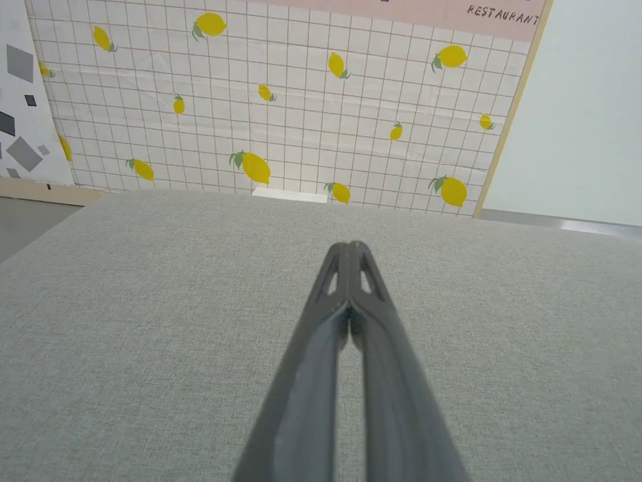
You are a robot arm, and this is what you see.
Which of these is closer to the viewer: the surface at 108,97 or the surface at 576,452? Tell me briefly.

The surface at 576,452, it seems.

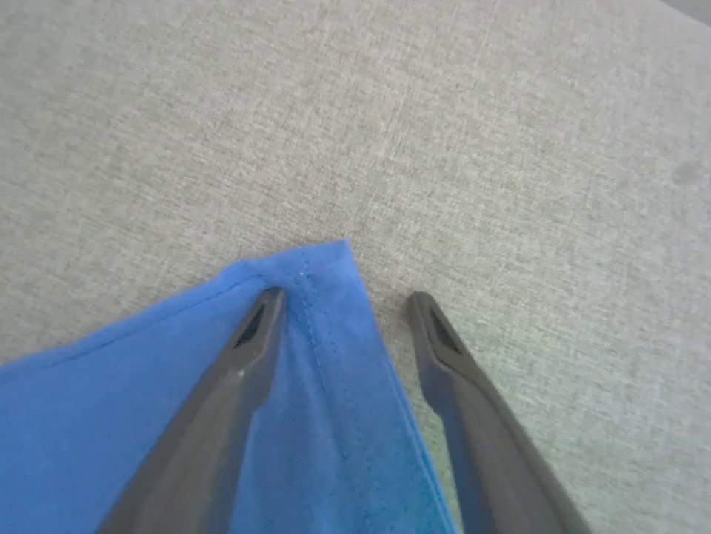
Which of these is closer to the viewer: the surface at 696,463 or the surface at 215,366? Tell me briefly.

The surface at 215,366, it seems.

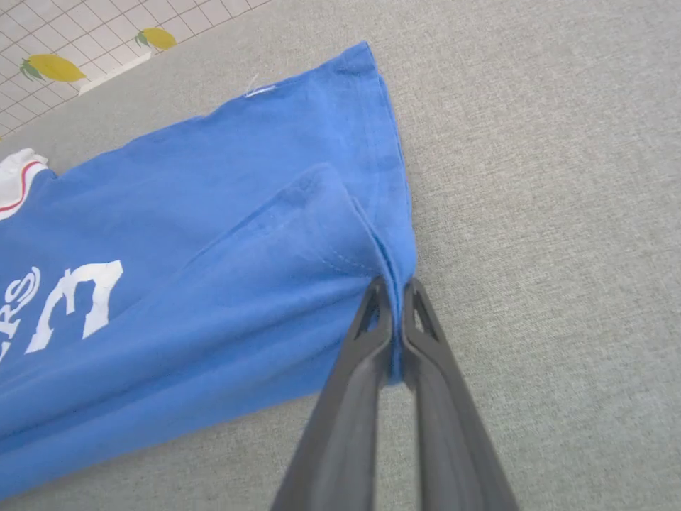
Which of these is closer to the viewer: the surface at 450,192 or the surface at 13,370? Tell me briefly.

The surface at 450,192, it seems.

